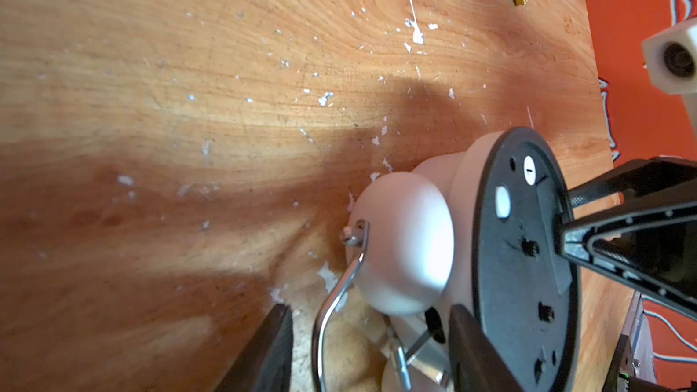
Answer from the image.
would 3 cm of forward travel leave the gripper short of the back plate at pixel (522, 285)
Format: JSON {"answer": false}
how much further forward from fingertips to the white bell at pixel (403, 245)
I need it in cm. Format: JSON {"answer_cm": 1.1}
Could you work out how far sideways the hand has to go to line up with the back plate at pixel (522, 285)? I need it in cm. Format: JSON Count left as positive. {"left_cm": -5.5}
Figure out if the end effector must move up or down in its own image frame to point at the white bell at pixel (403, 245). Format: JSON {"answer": "up"}
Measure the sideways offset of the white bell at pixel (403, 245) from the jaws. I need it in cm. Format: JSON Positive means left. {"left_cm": -0.8}
